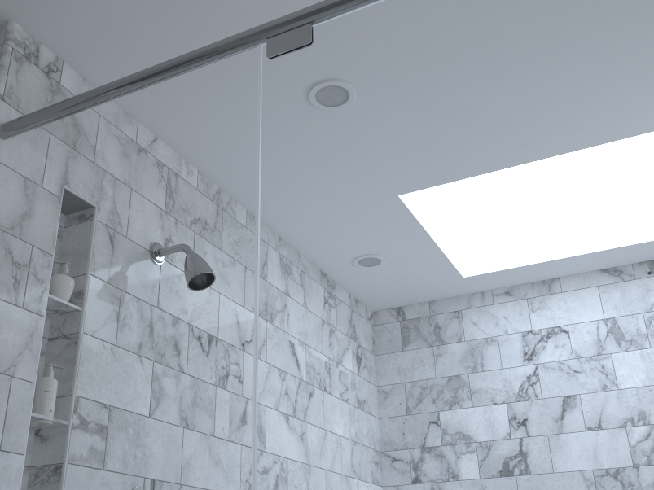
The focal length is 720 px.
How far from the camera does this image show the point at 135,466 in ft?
14.3

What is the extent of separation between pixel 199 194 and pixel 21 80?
4.03m

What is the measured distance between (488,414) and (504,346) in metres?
0.59

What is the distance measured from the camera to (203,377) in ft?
16.3

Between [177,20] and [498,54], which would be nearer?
[177,20]

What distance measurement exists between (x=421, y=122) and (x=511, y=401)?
2234 mm

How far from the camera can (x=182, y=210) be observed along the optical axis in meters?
5.69

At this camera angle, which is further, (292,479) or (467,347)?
(467,347)

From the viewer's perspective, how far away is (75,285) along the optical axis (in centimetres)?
512

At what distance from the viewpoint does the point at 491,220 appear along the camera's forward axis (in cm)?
624

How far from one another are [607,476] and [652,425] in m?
0.48

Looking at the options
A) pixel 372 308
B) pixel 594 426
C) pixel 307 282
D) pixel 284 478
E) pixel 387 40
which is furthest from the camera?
pixel 372 308

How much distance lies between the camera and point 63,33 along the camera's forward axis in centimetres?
188

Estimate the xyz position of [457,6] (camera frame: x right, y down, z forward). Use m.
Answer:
(0.96, -1.77, 5.41)

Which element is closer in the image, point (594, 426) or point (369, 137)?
point (594, 426)

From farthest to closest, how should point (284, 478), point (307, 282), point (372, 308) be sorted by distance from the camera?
1. point (372, 308)
2. point (307, 282)
3. point (284, 478)

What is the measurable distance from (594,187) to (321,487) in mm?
3292

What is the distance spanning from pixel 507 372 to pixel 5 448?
3611 mm

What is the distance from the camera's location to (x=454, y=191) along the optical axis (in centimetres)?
267

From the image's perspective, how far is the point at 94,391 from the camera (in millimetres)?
4627

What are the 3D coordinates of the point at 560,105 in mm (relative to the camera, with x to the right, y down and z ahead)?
(1702, -1017, 5323)

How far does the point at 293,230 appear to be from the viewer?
19.7 feet

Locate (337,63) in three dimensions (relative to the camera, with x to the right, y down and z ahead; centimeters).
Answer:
(8, -141, 565)
